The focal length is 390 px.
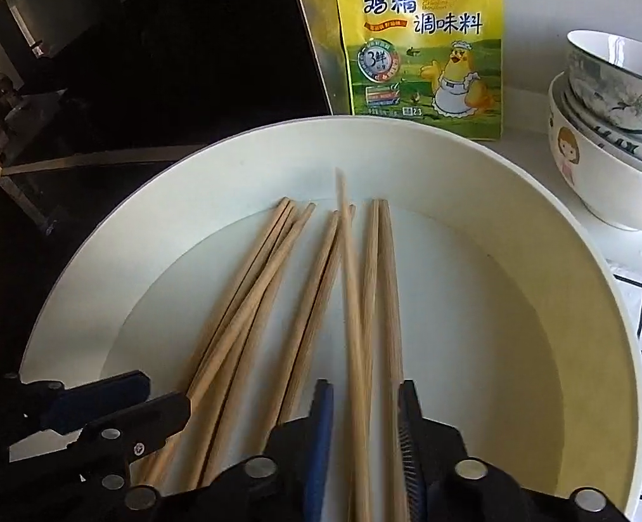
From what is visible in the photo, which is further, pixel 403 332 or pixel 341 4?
pixel 341 4

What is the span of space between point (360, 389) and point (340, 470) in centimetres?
3.8

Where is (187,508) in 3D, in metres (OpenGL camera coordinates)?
(-0.030, -0.052, -0.068)

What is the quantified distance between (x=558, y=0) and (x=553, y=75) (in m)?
0.065

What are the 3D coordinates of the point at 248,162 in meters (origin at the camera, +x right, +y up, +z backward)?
(-0.045, 0.061, -0.233)

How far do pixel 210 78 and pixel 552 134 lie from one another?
0.868 feet

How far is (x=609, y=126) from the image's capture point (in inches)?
6.03

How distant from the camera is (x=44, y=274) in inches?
9.96

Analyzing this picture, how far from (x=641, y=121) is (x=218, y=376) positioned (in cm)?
25.1

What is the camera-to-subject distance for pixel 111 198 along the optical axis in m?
0.396

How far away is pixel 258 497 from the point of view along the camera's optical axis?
68mm

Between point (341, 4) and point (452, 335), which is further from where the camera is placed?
point (341, 4)

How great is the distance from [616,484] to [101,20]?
47.3 centimetres

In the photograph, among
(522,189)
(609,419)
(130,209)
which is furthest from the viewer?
(130,209)

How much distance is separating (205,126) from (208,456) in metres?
0.291

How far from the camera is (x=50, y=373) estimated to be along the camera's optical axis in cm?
18.2

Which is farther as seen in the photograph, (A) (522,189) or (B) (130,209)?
(B) (130,209)

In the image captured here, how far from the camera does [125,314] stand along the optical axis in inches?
9.41

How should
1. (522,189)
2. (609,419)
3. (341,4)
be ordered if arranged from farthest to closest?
(341,4)
(522,189)
(609,419)

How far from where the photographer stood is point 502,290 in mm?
183

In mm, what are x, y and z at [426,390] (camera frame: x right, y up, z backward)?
(47, -58, -164)

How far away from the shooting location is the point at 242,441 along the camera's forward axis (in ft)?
0.562

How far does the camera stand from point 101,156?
461 mm
